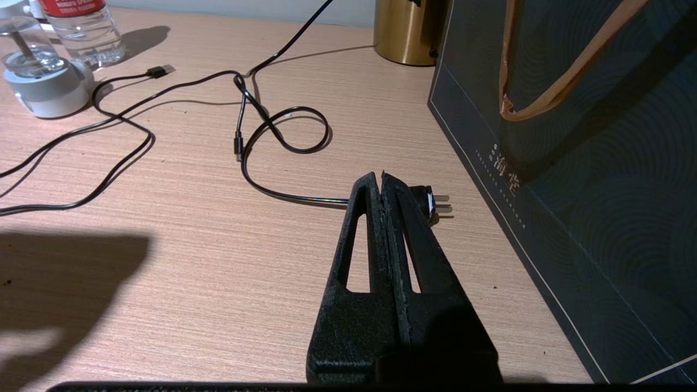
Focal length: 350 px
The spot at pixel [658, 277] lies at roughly 0.168 metres from the camera.
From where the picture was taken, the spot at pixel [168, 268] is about 0.257 metres away.
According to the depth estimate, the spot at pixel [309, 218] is 0.295 metres from the camera.
